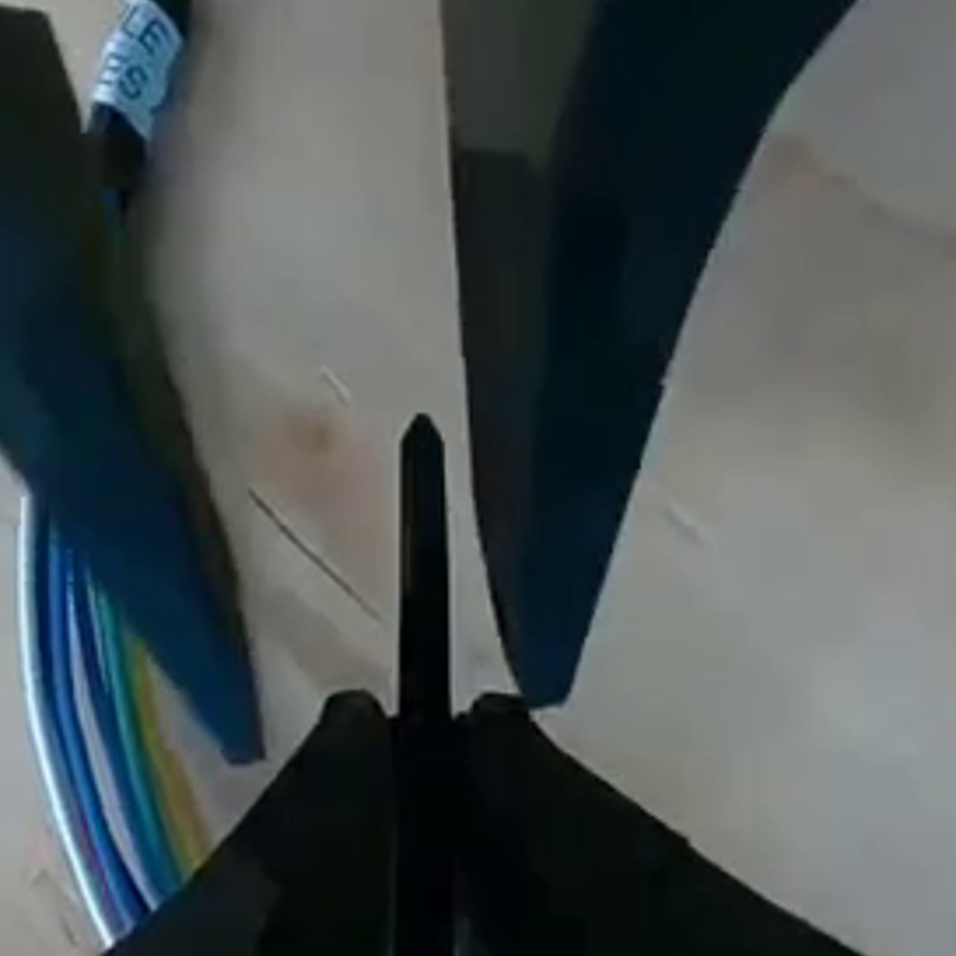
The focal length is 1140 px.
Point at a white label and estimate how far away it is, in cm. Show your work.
Pixel: (145, 43)
Endpoints: (119, 112), (161, 12)
Size in the image = √((161 − 119)² + (112 − 12)²) = 108 px
Real size ≈ 1.6 cm
Distance = focal length × real size / size in the image = 1140 × 1.6 / 108 = 16.9 cm
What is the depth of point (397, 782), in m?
0.085
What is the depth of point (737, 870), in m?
0.139
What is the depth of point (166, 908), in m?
0.065
